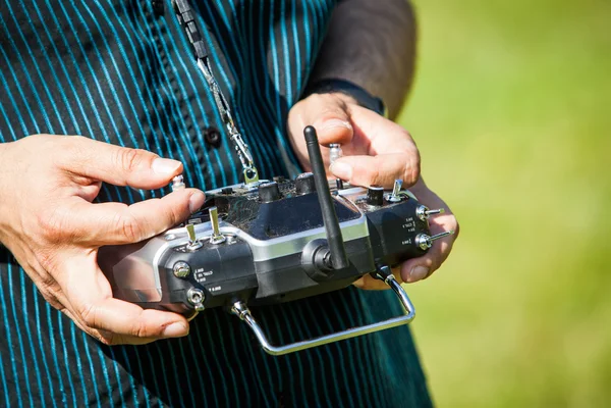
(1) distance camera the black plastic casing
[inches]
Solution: ~25.9 inches
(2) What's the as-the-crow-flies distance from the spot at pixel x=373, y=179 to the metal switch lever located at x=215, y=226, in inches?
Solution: ~5.3 inches
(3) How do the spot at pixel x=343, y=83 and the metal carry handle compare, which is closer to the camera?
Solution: the metal carry handle
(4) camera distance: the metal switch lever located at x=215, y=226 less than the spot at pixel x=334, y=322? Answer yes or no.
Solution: yes
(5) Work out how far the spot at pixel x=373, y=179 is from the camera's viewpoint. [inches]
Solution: ~29.5 inches
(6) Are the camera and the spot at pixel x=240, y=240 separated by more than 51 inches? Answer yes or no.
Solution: no
